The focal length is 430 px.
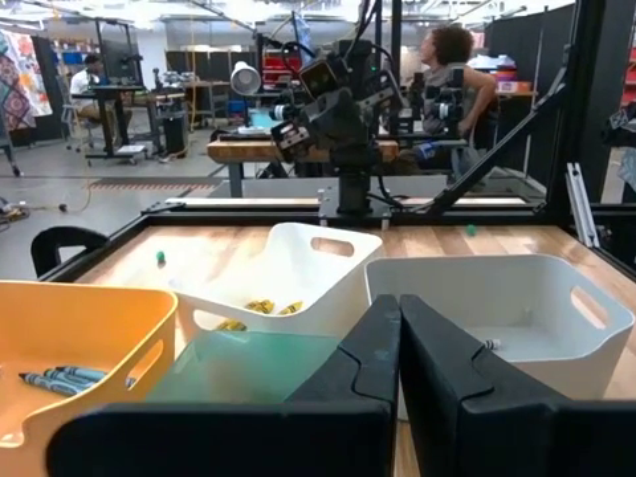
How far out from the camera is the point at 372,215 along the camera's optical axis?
2.477ft

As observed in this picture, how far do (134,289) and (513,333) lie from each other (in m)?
0.36

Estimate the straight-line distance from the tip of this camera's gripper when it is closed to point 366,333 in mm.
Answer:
30

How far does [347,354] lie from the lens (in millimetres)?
72

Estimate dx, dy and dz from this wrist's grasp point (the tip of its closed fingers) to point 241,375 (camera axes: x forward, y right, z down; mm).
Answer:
(235, -80, 88)

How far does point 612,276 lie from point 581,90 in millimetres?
316

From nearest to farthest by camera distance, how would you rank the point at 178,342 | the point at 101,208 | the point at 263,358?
the point at 263,358 < the point at 178,342 < the point at 101,208

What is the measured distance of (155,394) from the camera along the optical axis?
298mm

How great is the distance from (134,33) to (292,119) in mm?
5442

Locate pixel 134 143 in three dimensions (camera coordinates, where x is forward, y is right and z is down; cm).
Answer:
(550.9, -223.8, -116.3)

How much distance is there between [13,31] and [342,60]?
591.9cm

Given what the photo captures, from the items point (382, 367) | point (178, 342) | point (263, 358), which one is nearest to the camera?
point (382, 367)

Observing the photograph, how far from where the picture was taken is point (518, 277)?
41.3 centimetres

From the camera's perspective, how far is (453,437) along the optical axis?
63 millimetres

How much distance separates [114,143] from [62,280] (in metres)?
5.31

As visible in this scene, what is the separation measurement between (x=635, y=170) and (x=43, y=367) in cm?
289.9

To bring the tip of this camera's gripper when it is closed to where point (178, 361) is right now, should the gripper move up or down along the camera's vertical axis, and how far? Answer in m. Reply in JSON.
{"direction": "down", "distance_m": 0.066}

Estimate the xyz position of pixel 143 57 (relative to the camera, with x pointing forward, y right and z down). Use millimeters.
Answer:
(5251, -2031, -2125)

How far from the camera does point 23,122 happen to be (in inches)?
203.40

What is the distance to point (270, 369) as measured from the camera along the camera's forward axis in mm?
338

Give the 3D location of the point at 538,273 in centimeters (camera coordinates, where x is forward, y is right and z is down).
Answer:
(41.0, 22.1, 3.5)

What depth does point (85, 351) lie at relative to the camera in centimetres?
40.2

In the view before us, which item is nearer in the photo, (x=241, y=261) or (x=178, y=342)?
(x=178, y=342)

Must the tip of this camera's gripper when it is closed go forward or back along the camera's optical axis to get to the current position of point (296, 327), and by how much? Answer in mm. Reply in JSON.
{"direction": "forward", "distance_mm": 227}

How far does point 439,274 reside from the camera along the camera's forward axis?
415mm

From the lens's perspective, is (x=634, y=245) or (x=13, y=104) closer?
(x=634, y=245)

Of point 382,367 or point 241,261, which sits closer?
point 382,367
